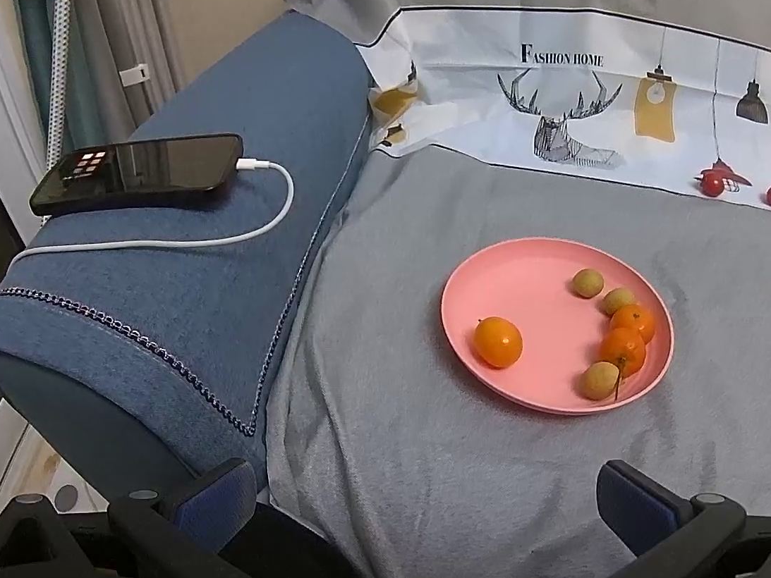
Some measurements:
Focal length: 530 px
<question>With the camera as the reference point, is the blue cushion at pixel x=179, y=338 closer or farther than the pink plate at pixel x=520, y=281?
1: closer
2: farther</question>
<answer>1</answer>
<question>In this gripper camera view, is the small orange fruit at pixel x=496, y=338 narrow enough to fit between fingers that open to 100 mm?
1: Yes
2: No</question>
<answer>1</answer>
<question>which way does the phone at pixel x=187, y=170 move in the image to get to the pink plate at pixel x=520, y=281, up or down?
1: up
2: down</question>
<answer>2</answer>
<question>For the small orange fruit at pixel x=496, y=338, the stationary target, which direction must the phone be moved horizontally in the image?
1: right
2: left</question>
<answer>1</answer>
